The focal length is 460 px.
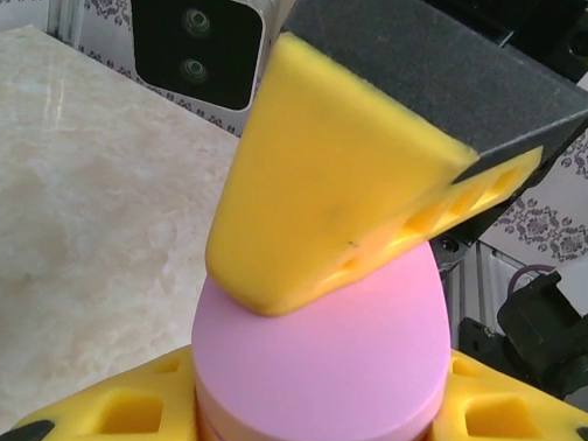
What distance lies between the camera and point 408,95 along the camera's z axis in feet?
0.212

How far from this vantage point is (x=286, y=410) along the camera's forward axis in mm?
65

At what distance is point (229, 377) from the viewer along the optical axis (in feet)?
0.222

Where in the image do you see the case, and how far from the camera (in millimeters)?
[317, 350], 70 millimeters

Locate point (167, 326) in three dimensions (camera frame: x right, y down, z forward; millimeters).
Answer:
(-108, 91, 400)

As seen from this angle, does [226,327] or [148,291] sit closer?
[226,327]

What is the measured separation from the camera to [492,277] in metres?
0.668

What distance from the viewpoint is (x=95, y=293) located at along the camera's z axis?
39.8 cm

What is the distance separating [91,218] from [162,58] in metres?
0.349

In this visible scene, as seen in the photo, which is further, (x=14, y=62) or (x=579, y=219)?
(x=579, y=219)

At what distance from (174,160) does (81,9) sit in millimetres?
375

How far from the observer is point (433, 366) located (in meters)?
0.067

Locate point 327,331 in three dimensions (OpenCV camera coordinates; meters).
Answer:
(0.005, 0.017, 0.073)

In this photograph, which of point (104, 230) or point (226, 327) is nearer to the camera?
point (226, 327)

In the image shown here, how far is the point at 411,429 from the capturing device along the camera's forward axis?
0.063 m

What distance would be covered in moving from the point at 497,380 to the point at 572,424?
0.043 ft

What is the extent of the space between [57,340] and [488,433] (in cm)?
35.8

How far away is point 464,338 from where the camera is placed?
0.532 m
